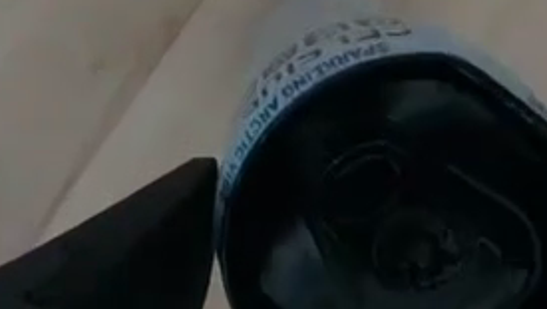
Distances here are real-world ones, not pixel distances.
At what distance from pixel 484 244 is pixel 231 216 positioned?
1.61 inches

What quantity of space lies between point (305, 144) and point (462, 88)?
0.084ft

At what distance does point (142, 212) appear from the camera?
0.083m

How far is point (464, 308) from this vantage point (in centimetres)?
10.7

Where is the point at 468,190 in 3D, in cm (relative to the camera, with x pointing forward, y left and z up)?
(10.1, -3.1, -0.6)

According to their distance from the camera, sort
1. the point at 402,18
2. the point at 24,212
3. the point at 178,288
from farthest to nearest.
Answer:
the point at 24,212 > the point at 402,18 > the point at 178,288

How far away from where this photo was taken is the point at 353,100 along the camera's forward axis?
9.7cm

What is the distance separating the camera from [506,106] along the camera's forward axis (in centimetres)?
9.7

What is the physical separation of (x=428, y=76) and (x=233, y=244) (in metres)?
0.039

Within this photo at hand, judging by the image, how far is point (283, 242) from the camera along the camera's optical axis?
0.341 ft

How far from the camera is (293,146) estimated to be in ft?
0.327

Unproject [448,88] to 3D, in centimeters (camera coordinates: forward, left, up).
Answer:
(9.6, -2.7, 1.0)

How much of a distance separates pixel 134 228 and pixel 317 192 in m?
0.033

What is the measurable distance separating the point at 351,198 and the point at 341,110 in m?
0.015

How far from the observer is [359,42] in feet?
0.328

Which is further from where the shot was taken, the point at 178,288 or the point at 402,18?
the point at 402,18

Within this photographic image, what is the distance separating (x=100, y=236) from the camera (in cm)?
7.6

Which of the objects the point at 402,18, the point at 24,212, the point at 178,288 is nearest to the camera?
the point at 178,288

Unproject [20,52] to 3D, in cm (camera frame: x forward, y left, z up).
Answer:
(24.5, 9.1, 3.8)

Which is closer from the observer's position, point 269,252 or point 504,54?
point 269,252

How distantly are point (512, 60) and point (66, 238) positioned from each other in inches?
8.38

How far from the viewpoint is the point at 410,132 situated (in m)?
0.099

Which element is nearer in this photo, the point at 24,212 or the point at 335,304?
the point at 335,304
